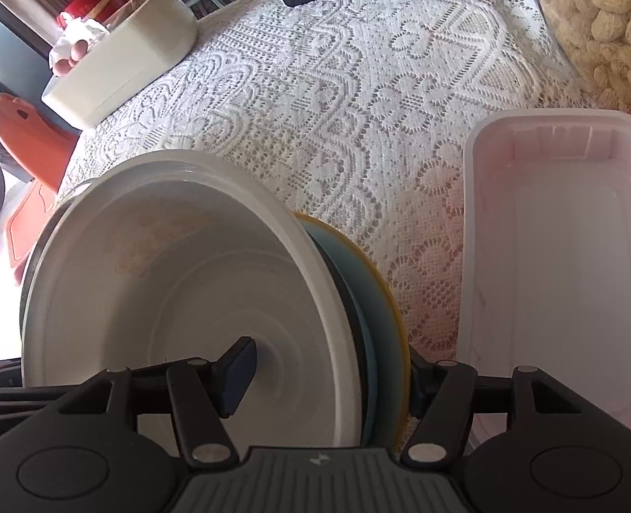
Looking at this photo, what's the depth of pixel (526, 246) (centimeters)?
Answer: about 17.3 cm
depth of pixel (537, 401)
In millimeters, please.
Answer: about 72 mm
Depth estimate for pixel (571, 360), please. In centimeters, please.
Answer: about 14.3 cm
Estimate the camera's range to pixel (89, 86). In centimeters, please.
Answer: about 39.2 cm
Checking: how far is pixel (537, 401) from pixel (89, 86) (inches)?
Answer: about 21.8 in
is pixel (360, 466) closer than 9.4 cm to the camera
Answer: yes
